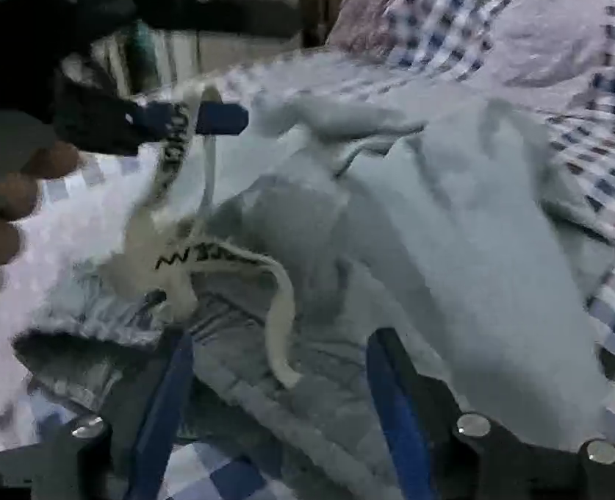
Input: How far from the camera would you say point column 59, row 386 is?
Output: Around 260 millimeters.
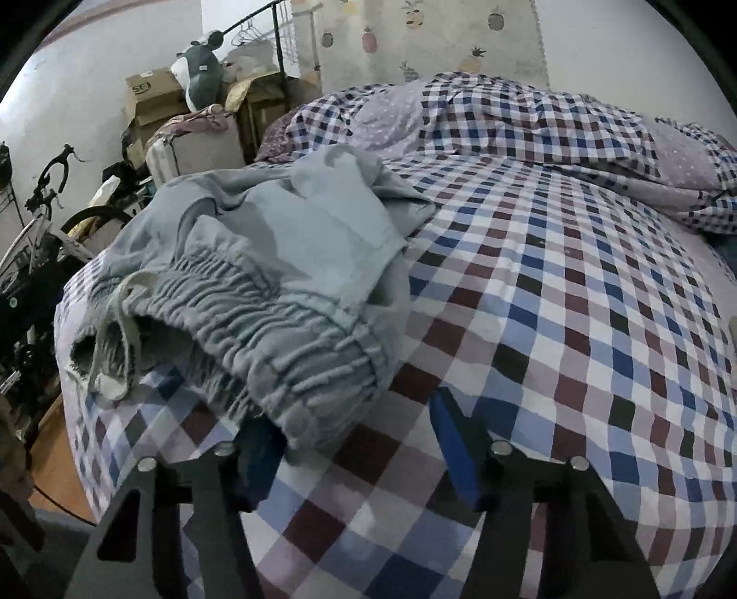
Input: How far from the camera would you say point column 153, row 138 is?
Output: Around 860 millimeters.
